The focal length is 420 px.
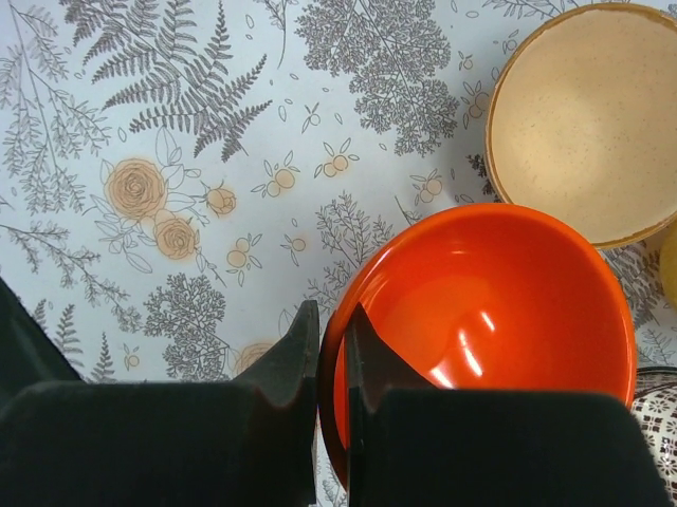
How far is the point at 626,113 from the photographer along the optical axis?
0.751 ft

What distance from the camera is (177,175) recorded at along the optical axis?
10.53 inches

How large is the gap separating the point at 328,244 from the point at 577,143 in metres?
0.162

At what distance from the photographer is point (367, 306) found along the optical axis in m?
0.160

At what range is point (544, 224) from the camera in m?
0.131

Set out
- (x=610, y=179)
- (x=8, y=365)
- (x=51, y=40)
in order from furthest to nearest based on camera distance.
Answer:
1. (x=8, y=365)
2. (x=51, y=40)
3. (x=610, y=179)

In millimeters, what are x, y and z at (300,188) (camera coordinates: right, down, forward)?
(-24, -44, 265)

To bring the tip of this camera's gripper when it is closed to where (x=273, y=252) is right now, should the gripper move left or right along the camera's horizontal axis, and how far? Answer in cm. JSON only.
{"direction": "left", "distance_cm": 4.1}

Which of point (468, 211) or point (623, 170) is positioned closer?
point (468, 211)

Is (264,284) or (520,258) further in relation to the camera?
(264,284)

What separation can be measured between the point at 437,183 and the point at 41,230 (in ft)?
0.862

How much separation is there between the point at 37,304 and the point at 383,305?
252 millimetres

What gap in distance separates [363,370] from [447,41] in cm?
23.7

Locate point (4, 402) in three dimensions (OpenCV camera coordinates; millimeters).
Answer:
(-233, 101, 287)

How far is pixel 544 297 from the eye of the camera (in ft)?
0.514

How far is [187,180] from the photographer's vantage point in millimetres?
267

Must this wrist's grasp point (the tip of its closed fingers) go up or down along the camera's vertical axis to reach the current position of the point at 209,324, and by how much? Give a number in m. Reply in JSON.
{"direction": "down", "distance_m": 0.025}

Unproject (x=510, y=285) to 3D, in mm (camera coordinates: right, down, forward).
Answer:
(67, 11, 163)

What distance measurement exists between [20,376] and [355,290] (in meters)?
0.289

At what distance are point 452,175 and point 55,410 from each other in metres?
0.254

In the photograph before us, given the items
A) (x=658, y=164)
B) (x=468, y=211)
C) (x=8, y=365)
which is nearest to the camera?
(x=468, y=211)

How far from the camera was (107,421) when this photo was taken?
3.3 centimetres

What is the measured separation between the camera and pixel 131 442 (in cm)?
3.2

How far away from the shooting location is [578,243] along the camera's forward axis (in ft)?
0.437

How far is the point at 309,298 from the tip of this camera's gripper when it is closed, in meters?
0.124

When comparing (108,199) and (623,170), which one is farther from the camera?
(108,199)

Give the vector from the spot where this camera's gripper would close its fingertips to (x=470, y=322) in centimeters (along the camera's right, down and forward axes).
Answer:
(5.6, 0.8, 2.3)
